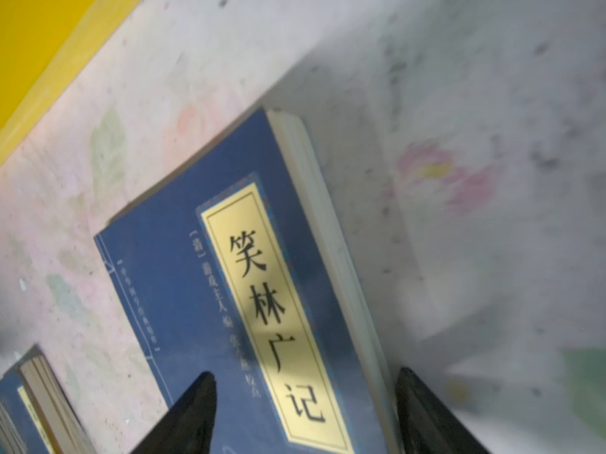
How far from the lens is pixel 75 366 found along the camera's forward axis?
19.7 cm

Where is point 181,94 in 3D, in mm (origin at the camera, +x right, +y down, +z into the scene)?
(-51, -52, 108)

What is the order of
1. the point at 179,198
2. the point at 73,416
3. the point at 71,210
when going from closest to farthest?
the point at 179,198, the point at 71,210, the point at 73,416

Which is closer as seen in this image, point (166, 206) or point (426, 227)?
point (426, 227)

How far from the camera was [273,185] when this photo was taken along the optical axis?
0.077 metres

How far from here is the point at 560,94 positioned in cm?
6.4

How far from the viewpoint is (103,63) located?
123mm

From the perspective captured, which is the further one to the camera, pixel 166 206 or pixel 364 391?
pixel 166 206

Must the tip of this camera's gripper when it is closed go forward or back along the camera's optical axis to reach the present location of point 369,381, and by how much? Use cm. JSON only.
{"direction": "back", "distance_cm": 1.7}

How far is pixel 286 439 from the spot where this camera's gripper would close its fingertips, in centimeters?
2.1

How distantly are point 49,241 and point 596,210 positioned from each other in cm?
27.3

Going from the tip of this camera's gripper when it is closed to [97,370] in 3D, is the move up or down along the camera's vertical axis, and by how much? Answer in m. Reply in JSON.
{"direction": "down", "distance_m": 0.046}

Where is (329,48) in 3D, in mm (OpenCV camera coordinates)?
(8, -52, 82)

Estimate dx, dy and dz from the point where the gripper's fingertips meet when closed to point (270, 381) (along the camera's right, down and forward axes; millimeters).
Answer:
(-10, -1, -1)

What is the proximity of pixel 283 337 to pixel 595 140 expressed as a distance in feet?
0.316

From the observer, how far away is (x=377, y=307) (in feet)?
0.298

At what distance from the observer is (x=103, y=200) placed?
0.143 meters

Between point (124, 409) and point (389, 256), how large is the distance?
0.717 feet

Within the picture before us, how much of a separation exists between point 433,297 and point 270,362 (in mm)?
59

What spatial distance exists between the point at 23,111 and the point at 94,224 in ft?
0.222

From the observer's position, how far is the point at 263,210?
80 mm

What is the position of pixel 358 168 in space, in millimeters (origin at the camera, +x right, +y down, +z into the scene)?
(18, -18, 85)

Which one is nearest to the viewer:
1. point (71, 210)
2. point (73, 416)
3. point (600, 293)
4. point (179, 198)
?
point (600, 293)

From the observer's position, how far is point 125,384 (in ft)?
0.569

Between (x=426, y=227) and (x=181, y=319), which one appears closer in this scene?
(x=426, y=227)

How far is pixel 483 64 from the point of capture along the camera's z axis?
68 mm
